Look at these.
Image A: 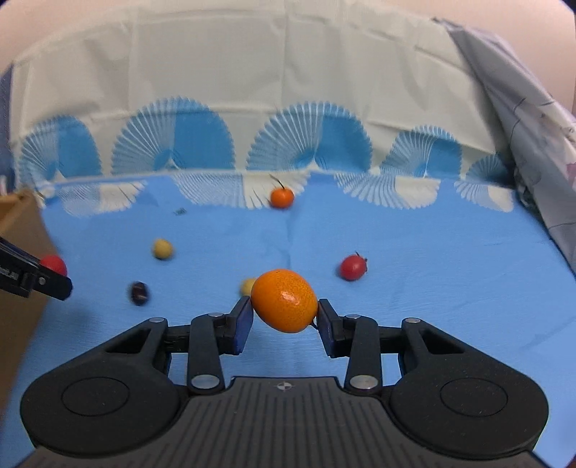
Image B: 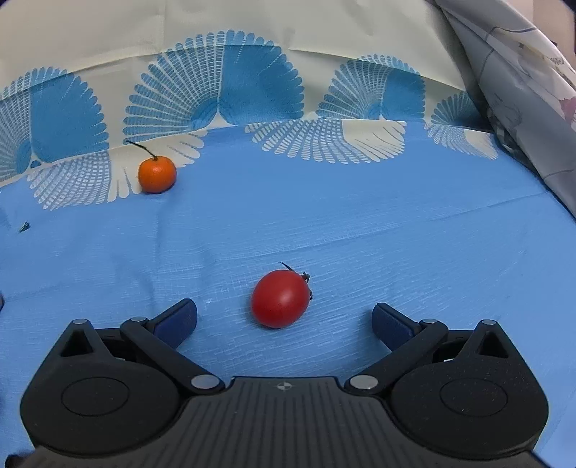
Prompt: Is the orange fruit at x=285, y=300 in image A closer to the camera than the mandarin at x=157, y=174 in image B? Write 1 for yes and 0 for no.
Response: 1

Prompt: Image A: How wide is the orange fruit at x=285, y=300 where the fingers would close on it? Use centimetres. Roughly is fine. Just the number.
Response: 4

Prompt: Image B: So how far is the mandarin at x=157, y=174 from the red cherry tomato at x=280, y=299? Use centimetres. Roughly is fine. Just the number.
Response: 17

